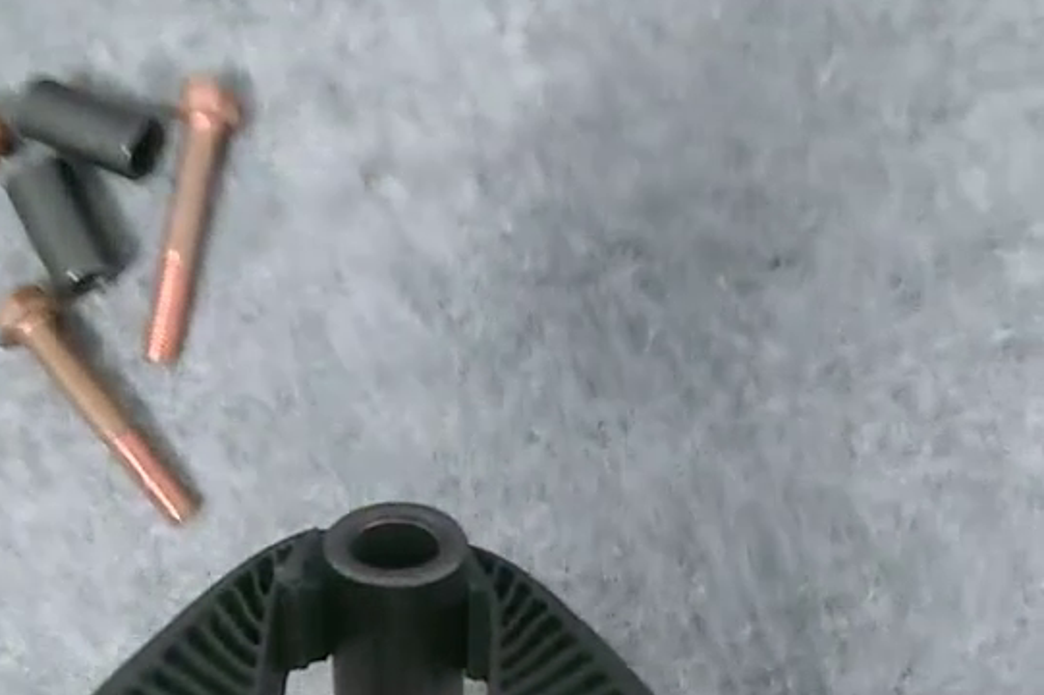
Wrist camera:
Wider than 30 mm? I mean the smooth black tubular sleeve at (107, 132).
No.
What is the distance between the camera and the smooth black tubular sleeve at (107, 132) (millimetres)?
Approx. 227 mm.
